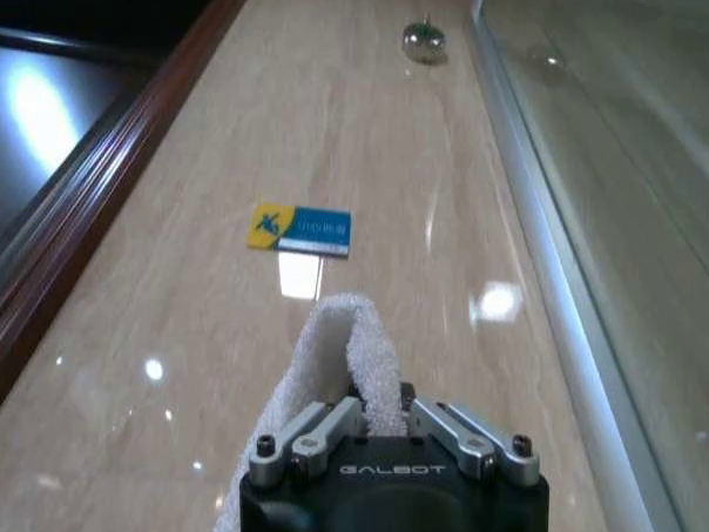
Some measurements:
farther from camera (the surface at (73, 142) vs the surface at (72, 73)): The surface at (72, 73).
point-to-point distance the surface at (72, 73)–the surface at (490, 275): 36.8 inches.
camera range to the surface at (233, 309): 15.9 inches.
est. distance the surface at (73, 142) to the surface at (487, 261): 29.1 inches.
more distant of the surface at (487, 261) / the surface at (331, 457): The surface at (487, 261).
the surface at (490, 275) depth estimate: 18.1 inches.
